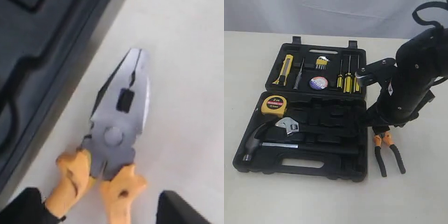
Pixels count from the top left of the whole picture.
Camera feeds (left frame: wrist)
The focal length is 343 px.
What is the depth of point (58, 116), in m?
0.178
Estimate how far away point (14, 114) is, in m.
0.148
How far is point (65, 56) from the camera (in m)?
0.146
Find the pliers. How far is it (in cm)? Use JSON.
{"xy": [118, 125], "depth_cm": 16.3}
